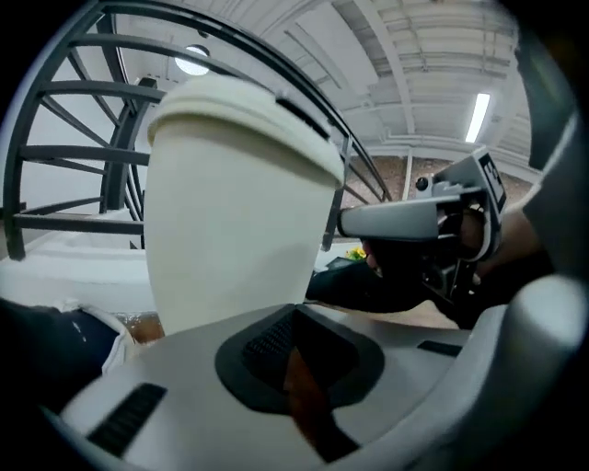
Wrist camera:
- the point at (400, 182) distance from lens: 349.7 cm.
